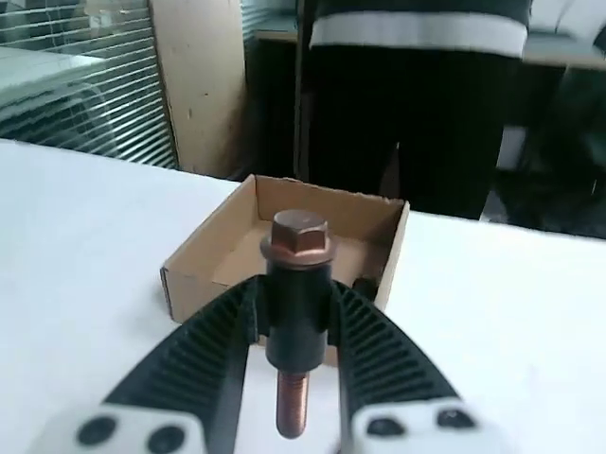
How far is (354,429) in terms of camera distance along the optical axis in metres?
0.075

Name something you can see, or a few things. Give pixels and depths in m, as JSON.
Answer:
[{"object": "black sleeve", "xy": [298, 317], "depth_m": 0.126}, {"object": "copper bolt", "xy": [300, 235], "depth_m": 0.117}]

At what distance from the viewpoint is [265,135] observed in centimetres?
166.9

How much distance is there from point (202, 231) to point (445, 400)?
27.9cm

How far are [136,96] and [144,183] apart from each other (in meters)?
0.600

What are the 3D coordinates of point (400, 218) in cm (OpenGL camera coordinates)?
(7.5, 0.7, -36.4)

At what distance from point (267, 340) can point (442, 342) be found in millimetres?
213

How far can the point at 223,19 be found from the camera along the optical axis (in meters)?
1.272

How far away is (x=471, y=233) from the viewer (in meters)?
0.432

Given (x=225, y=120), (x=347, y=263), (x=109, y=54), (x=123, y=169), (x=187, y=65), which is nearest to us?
(x=347, y=263)

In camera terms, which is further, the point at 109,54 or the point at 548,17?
the point at 548,17

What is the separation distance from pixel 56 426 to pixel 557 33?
1746mm

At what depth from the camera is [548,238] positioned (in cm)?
42.3

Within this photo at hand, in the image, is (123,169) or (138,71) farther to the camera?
(138,71)

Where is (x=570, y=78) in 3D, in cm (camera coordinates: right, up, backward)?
(85.9, 49.6, -142.1)

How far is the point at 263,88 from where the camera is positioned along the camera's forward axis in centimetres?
160.0

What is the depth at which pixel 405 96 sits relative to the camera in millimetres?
744

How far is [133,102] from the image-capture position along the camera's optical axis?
3.321 feet
